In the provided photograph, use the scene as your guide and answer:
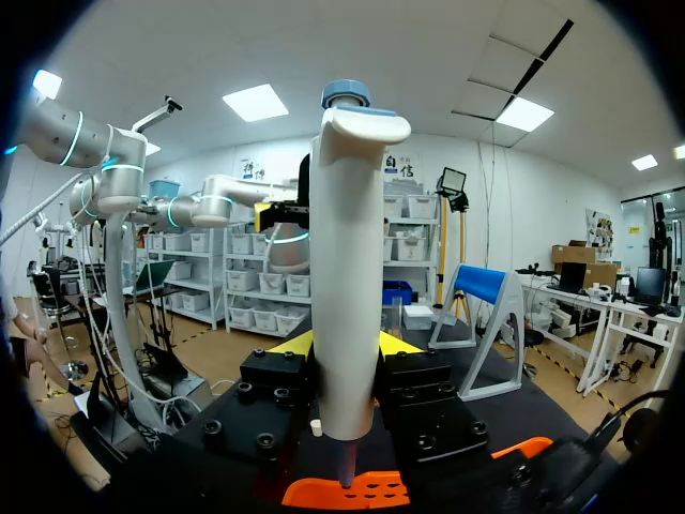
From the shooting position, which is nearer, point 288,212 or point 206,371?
point 288,212

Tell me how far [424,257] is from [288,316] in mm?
1668

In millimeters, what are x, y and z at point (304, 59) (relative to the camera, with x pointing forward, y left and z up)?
(1370, 359, 1611)

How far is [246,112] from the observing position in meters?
2.101

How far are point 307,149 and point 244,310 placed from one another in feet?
7.175

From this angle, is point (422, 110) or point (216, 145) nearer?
point (422, 110)

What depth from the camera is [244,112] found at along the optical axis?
2090 millimetres

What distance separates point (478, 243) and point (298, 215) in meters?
2.844

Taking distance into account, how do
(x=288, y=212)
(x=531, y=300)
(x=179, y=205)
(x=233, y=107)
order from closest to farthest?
(x=288, y=212), (x=179, y=205), (x=233, y=107), (x=531, y=300)

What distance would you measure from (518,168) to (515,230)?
3.132 ft

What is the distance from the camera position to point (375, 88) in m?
1.796

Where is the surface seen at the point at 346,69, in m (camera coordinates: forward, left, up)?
(1.521, 0.008, 1.602)

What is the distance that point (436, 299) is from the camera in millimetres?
2137

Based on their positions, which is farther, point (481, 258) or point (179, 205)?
point (481, 258)

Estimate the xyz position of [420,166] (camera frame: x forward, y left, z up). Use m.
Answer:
(2.632, -0.927, 1.071)

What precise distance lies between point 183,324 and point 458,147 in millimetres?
4390

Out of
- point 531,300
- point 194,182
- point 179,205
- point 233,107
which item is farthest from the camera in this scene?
point 194,182

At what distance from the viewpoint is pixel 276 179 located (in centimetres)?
286.4

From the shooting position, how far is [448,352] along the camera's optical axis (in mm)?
584

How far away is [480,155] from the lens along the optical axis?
2524mm

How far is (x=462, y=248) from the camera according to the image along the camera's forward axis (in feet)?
7.099

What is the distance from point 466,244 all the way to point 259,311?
2602mm

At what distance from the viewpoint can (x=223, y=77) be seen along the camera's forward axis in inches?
55.82
